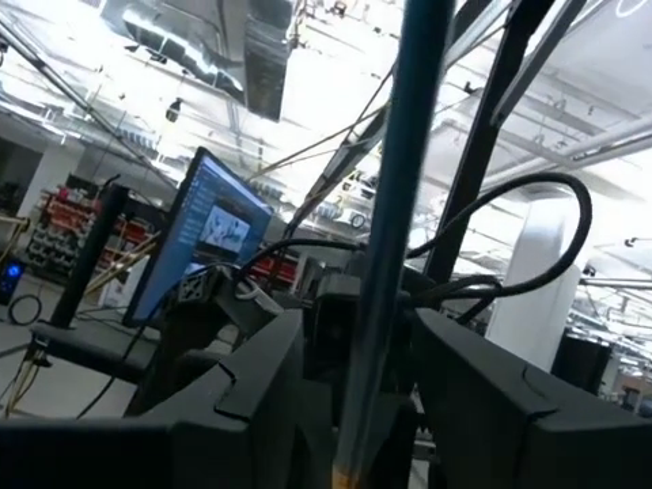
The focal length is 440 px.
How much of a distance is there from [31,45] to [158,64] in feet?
4.668

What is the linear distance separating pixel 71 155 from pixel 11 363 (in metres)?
2.870

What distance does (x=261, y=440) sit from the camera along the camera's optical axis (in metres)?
0.062

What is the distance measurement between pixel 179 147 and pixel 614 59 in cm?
424.5

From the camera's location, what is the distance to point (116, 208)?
47.38 inches

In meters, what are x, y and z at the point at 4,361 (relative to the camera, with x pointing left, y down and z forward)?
(2.435, 0.891, 3.255)

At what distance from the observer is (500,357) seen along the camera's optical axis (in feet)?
0.255

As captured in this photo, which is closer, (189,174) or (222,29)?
(189,174)

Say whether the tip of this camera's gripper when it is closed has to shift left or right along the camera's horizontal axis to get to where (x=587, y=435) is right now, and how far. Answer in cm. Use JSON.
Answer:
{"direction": "right", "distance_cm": 2.1}

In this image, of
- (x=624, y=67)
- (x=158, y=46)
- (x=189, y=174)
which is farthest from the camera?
(x=158, y=46)

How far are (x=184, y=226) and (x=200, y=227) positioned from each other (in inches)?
3.38

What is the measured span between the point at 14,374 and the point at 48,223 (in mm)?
2669

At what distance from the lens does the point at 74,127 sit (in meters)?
5.117

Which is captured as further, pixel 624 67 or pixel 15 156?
pixel 15 156

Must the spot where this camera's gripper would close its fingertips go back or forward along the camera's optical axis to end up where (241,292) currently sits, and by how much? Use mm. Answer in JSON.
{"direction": "forward", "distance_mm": 379}

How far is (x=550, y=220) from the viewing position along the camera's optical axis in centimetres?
384.3

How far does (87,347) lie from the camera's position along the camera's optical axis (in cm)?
108.1

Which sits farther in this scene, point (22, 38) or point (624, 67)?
point (22, 38)

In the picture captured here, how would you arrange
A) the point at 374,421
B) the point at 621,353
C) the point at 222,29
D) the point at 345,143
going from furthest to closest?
1. the point at 621,353
2. the point at 345,143
3. the point at 222,29
4. the point at 374,421

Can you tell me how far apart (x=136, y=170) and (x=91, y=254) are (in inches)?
177.05

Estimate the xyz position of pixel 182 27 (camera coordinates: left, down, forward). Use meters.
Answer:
(1.193, -1.800, 3.632)

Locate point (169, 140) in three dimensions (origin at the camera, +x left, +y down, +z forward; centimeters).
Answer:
(183.7, -121.3, 511.3)

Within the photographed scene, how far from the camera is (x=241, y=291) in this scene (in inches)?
19.23

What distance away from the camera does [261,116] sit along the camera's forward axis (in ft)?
14.713

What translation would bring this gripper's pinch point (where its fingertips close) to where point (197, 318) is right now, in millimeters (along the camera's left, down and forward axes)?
(175, 76, 456)

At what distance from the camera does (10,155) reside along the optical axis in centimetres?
505.4

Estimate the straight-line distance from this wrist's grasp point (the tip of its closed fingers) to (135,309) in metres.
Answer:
0.983
